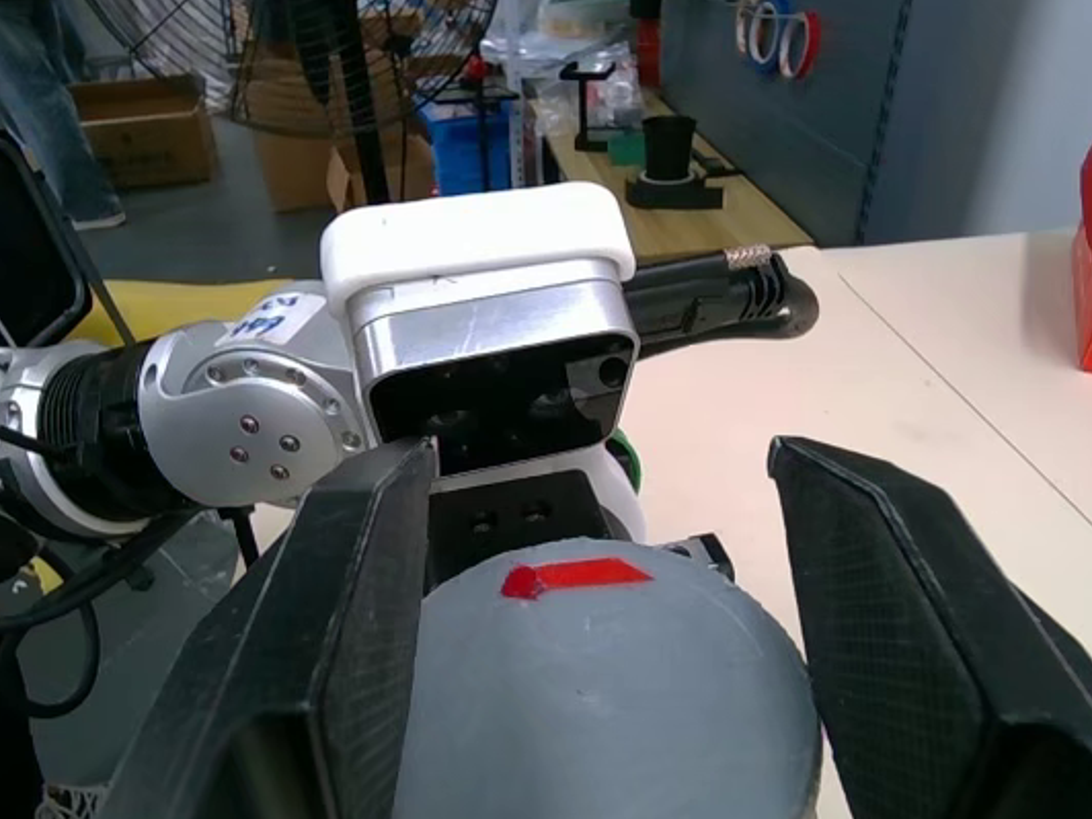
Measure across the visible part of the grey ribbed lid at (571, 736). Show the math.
Actual size ~ 4.2 cm
Endpoints: (407, 736), (820, 736)
Apparent size = 820 - 407 = 413 px
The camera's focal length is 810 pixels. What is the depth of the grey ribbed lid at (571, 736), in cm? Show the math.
Depth = focal length * actual size / apparent size = 810 * 4.2 / 413 = 8.2 cm
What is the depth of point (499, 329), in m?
0.117
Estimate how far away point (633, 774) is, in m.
0.078
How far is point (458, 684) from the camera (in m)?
0.087
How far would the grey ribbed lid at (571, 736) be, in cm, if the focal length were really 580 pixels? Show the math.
Depth = focal length * actual size / apparent size = 580 * 4.2 / 413 = 5.9 cm
